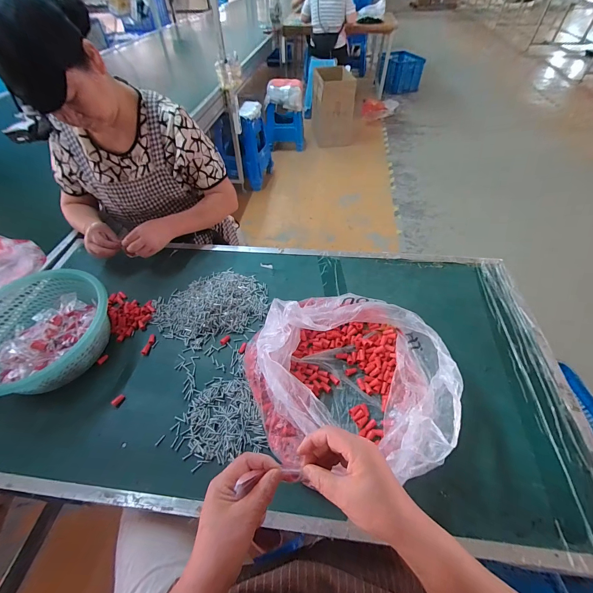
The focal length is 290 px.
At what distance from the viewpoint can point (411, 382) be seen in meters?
0.536

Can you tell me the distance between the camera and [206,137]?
808mm

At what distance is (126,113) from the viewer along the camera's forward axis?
70.7 centimetres

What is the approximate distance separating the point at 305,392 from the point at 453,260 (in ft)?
1.918

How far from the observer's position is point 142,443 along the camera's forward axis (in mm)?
508

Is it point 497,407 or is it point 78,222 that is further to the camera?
point 78,222

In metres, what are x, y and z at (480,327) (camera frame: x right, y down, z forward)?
(0.401, 0.066, 0.645)

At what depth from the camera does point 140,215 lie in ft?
2.745

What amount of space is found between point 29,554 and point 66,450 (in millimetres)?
761

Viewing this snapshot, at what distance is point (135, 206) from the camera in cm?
82.2

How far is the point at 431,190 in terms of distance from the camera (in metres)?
2.341

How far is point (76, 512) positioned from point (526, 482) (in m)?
1.256

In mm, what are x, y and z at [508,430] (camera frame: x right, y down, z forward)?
(366, 231, 518)

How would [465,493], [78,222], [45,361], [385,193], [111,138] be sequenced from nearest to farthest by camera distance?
[465,493] → [45,361] → [111,138] → [78,222] → [385,193]

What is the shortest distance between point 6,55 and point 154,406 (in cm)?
70.0

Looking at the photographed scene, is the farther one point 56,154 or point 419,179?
point 419,179

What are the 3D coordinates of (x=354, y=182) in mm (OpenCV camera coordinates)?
(494, -979, 2466)

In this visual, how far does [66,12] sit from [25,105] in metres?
0.212

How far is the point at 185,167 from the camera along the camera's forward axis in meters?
0.776

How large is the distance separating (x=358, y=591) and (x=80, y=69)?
3.370 feet

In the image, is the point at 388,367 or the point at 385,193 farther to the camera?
the point at 385,193

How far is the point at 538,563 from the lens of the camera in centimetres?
41.5

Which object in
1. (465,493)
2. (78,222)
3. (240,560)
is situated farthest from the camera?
(78,222)
